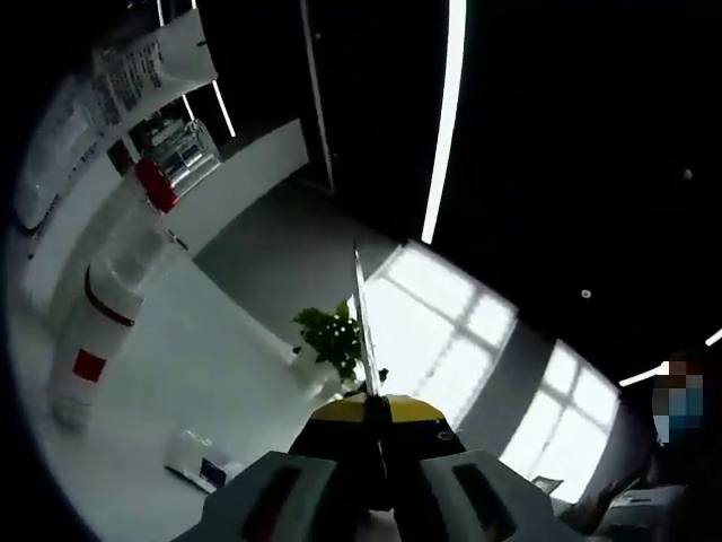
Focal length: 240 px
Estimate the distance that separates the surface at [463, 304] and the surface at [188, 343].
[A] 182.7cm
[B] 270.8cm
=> B
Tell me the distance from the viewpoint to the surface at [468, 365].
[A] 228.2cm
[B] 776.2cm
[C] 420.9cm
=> A
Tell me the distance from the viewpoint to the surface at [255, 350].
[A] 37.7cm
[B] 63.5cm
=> B
